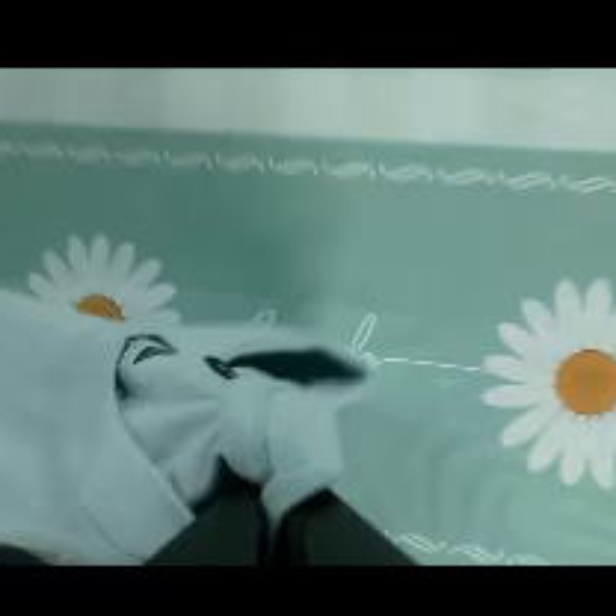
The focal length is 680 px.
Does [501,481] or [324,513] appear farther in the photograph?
[501,481]

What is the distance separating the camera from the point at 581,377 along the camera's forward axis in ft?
1.314

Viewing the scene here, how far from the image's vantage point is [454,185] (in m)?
0.419

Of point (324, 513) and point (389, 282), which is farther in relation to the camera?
point (389, 282)

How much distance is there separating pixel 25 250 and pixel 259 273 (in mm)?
166

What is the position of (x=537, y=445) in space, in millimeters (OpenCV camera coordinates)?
(135, 81, 404)

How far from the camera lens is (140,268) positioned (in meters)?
0.451

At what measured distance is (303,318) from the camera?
1.418 feet

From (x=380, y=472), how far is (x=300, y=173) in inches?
7.66

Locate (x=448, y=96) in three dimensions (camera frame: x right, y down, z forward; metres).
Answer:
(0.084, -0.126, 0.422)

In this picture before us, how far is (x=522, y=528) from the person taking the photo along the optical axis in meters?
0.405

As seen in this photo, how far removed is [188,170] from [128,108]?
5.8 cm

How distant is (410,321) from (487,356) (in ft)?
0.164

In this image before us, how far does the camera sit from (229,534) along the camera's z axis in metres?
0.141

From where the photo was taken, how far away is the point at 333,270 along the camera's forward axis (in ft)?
1.409

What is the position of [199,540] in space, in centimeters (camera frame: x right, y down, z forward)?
(-2.2, 4.8, 13.7)

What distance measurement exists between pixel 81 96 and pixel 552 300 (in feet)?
1.072

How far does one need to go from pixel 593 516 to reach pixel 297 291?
0.722 ft

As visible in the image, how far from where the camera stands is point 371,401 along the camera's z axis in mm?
423

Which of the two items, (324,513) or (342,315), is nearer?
(324,513)

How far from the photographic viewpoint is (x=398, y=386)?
42.0 centimetres
